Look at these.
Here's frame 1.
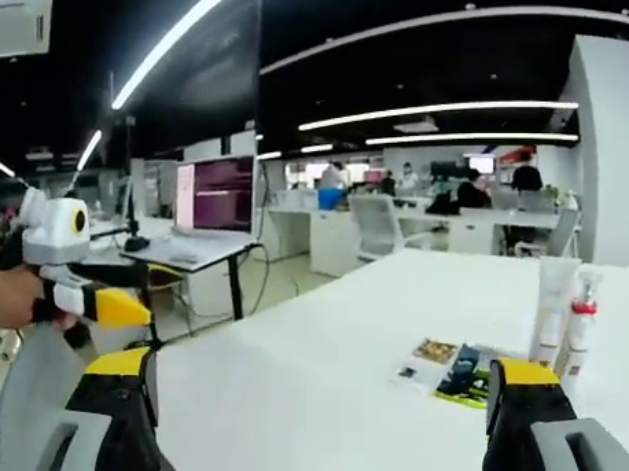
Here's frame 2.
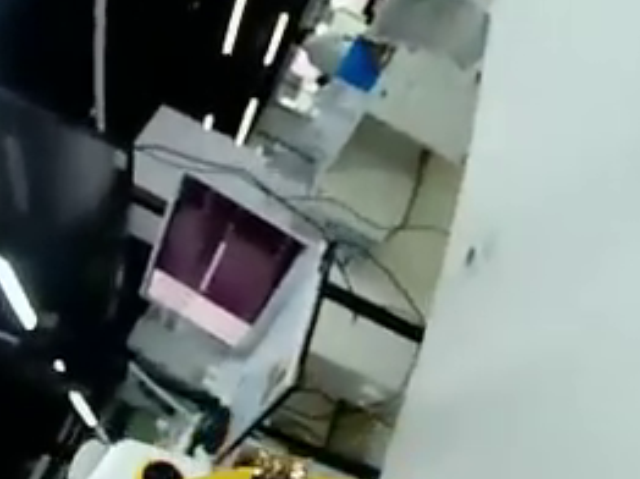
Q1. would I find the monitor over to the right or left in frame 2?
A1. Left.

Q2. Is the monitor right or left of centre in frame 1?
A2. Left.

